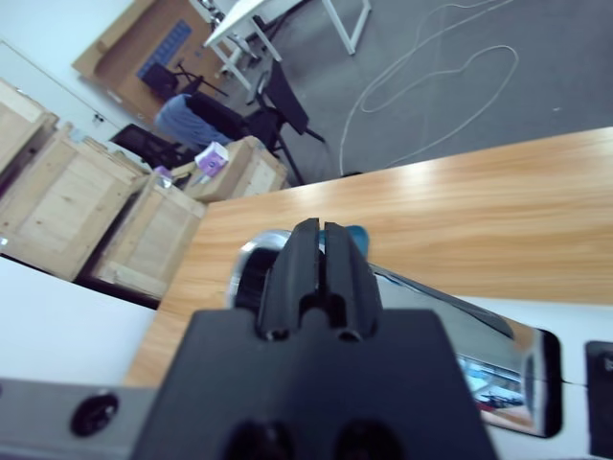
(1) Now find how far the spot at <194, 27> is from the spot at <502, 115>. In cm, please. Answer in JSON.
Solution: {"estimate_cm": 493.8}
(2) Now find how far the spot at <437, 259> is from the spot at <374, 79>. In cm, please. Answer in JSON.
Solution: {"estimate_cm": 218.0}
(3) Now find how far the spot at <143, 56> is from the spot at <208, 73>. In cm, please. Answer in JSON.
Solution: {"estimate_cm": 94.9}
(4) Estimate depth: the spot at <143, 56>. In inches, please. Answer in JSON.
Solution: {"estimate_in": 157.3}
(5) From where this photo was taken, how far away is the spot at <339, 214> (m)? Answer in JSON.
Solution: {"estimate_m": 0.580}
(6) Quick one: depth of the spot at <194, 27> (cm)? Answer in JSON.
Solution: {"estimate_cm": 438.9}
